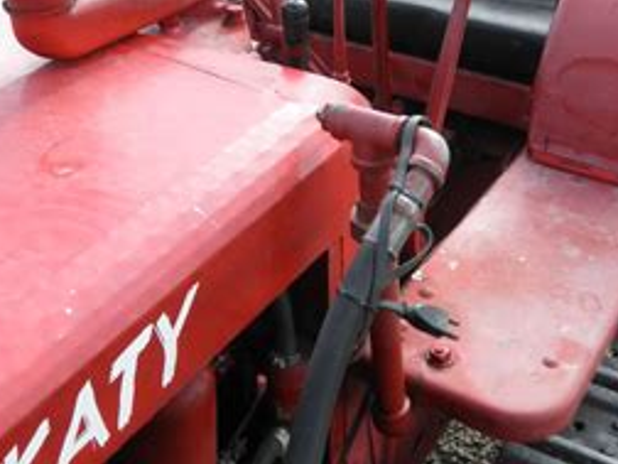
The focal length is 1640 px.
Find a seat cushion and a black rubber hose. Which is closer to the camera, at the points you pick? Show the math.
Seat cushion: at (432, 1), depth ≈ 299.6 cm
Black rubber hose: at (283, 327), depth ≈ 210.8 cm
Compare the depths: 210.8 < 299.6
Answer: black rubber hose
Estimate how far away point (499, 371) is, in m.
2.204
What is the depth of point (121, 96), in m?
2.038
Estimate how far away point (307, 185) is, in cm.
199.6
